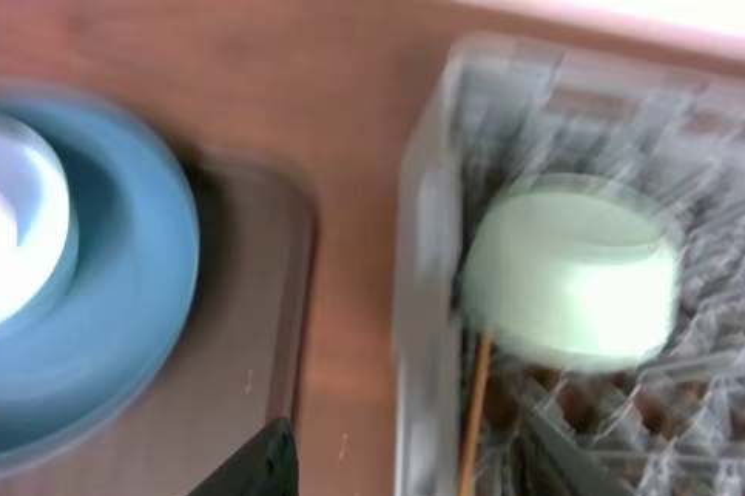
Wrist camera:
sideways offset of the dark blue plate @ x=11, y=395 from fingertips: 8.3 inches to the left
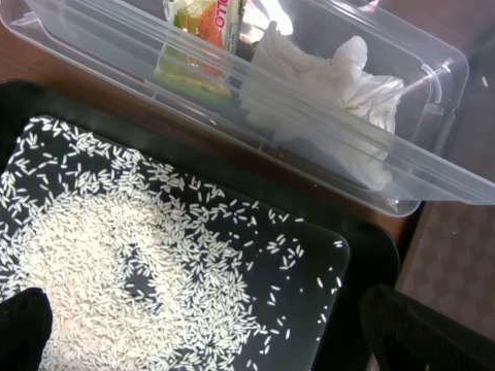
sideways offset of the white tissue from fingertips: 4.0 inches to the right
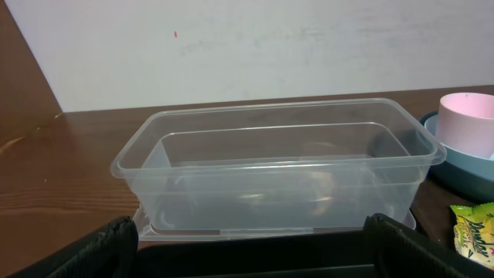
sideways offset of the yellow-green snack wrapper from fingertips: 9.2 inches to the right
